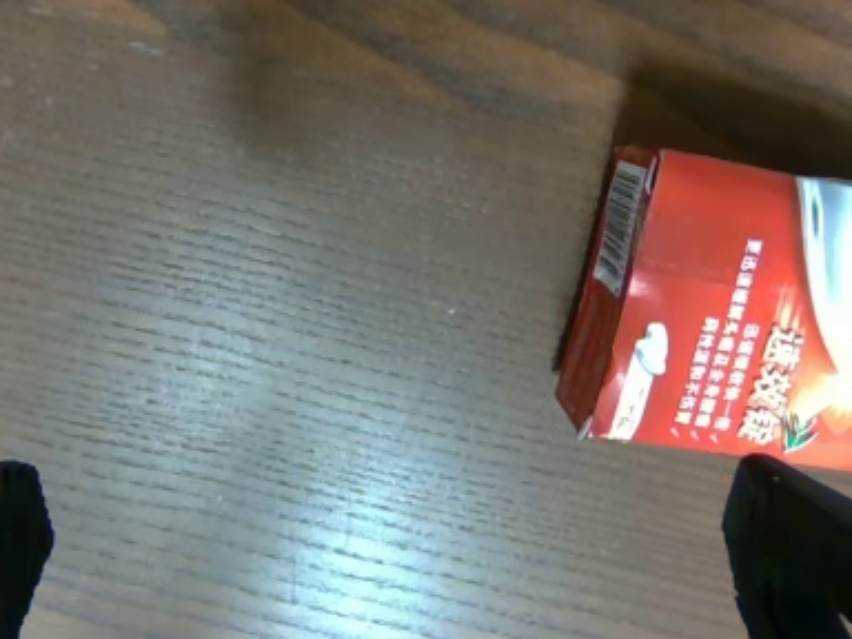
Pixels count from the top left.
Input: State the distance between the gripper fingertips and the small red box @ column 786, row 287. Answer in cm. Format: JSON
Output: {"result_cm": 11.9}
